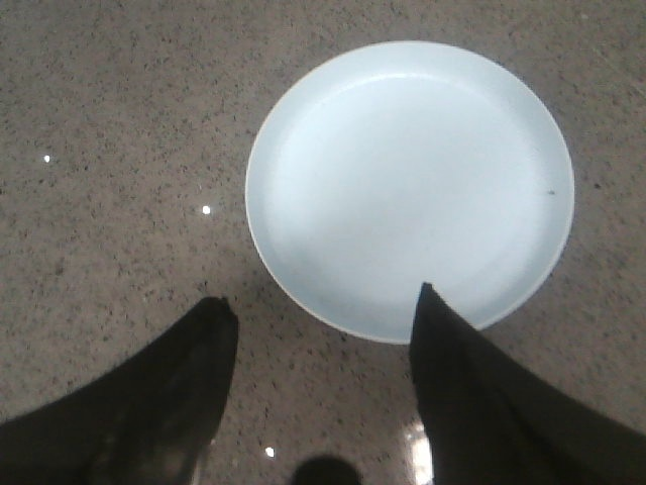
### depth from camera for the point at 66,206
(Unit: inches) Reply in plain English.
From where the picture was taken, the point at 66,206 is about 12.7 in away.

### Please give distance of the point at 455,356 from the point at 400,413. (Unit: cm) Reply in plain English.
The Euclidean distance from the point at 455,356 to the point at 400,413 measures 19.1 cm.

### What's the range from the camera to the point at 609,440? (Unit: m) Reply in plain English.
The estimated depth of the point at 609,440 from the camera is 0.066 m.

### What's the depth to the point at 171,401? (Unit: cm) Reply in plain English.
The z-distance from the camera to the point at 171,401 is 8.3 cm.

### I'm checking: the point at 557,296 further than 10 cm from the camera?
yes

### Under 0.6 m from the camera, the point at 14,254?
yes

